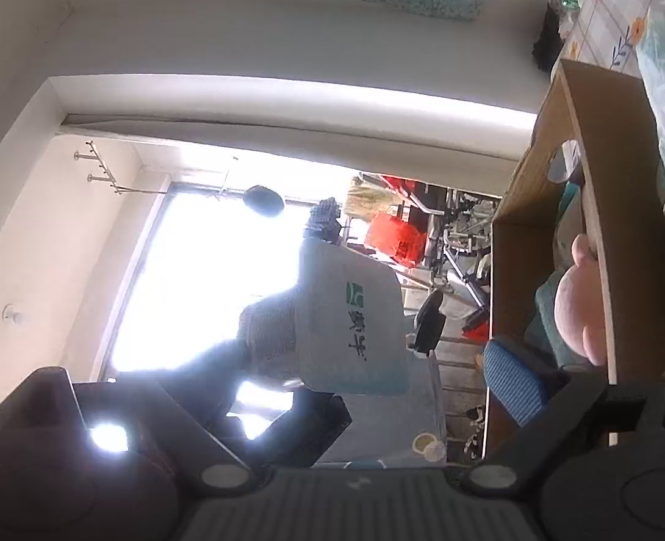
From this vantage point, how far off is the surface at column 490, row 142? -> Roughly 179.4 cm.
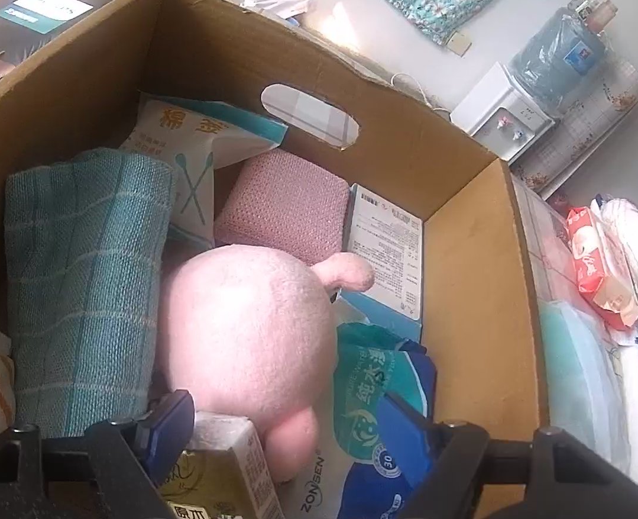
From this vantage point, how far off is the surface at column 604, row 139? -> Roughly 161.7 cm.
